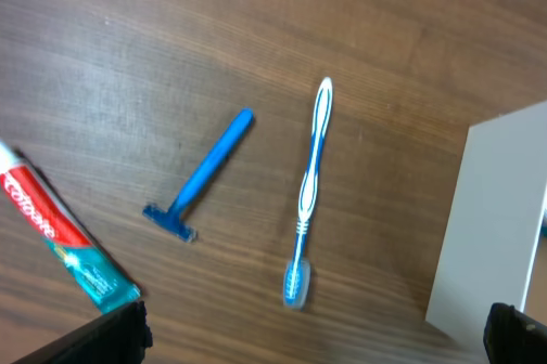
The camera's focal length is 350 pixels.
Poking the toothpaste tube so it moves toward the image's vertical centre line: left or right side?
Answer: left
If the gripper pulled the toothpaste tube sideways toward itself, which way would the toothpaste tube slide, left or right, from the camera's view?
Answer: right
